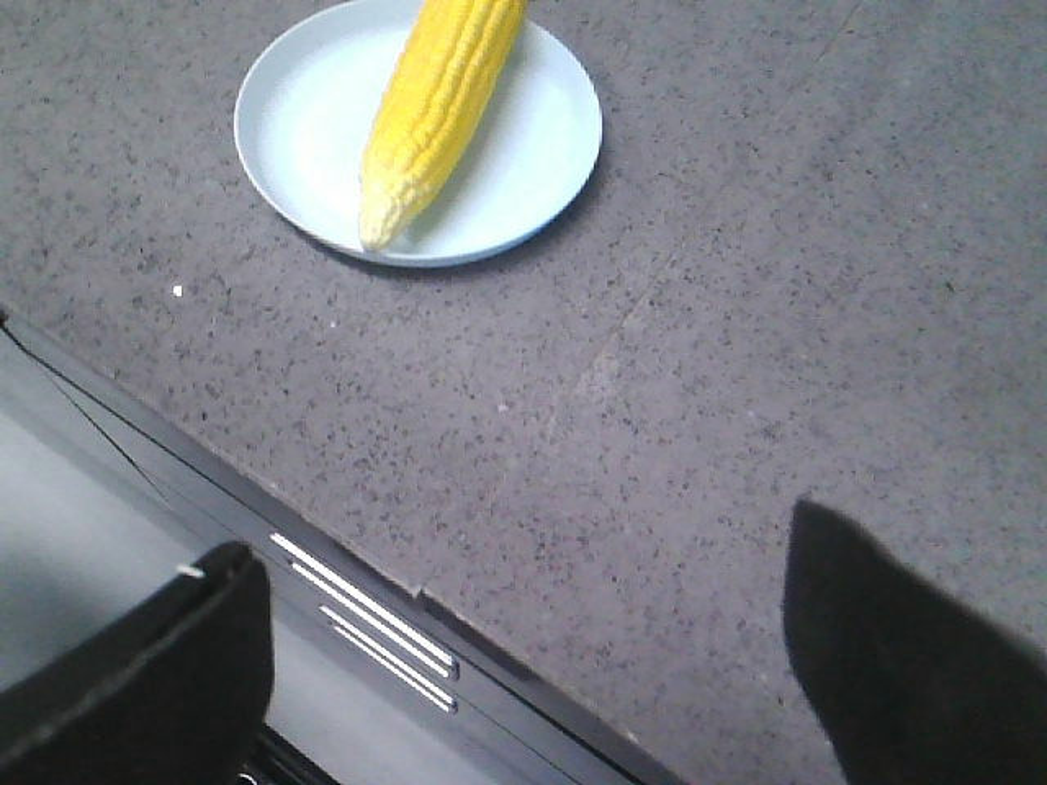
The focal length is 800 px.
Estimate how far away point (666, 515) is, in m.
0.339
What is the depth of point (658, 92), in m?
0.458
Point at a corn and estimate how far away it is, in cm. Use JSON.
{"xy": [460, 44], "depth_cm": 38.6}
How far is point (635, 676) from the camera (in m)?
0.308
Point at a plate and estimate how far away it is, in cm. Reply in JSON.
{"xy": [311, 94], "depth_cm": 43.1}
